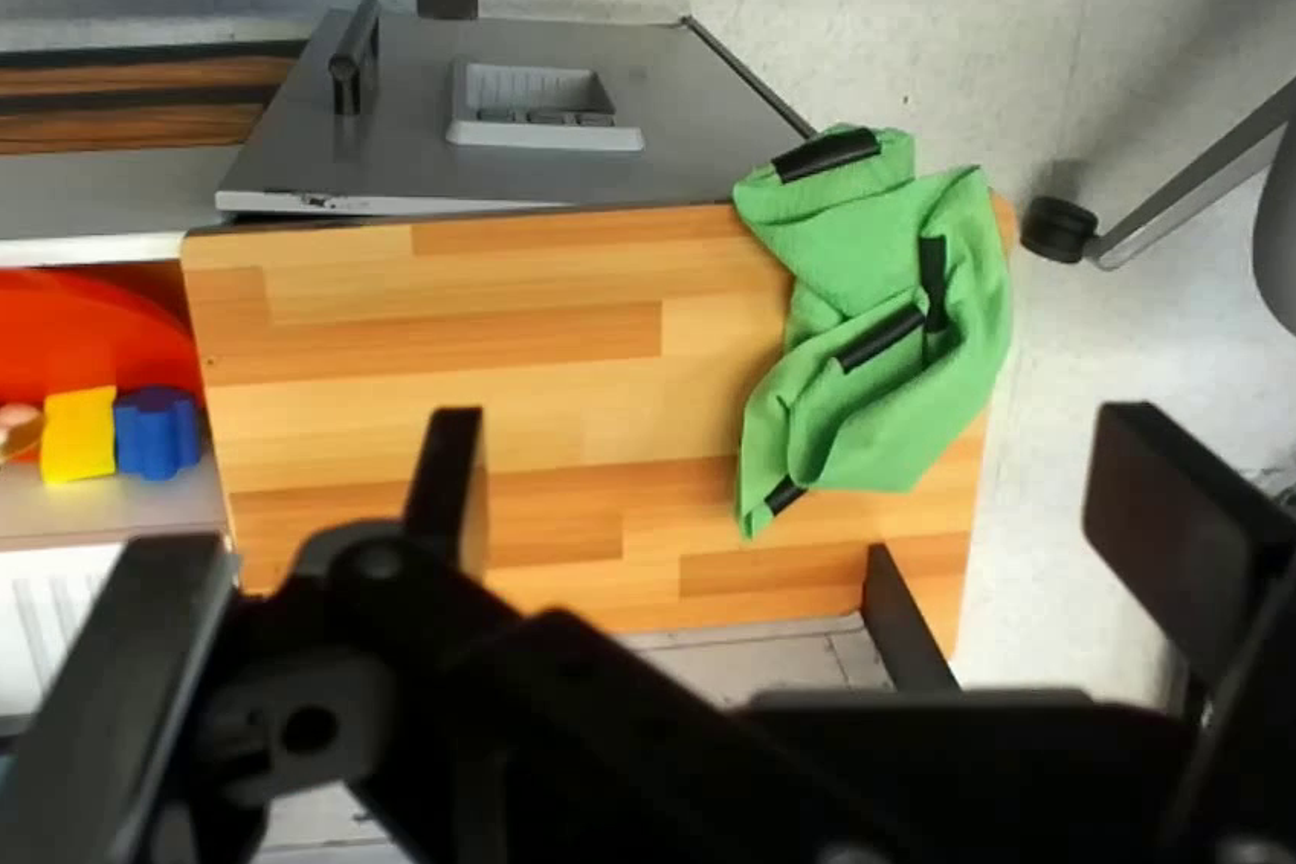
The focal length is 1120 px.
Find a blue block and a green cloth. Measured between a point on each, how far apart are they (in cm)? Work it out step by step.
Blue block: at (153, 411), depth ≈ 61.4 cm
Green cloth: at (844, 431), depth ≈ 54.5 cm
Gap across the image ≈ 36.4 cm
Depth gap = 61.4 - 54.5 = 6.9 cm
Total distance = sqrt(gap across the image^2 + depth gap^2) = sqrt(36.4^2 + 6.9^2) = 37.0 cm
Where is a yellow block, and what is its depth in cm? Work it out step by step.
Position in the image: (78, 426)
Edges: (77, 391), (77, 480)
Apparent size = 480 - 391 = 89 px
Actual size ≈ 4.9 cm
Distance from the camera = focal length * actual size / apparent size = 1120 * 4.9 / 89 = 61.7 cm
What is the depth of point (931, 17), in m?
1.11
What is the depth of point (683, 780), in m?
0.08
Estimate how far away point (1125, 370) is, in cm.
126.5
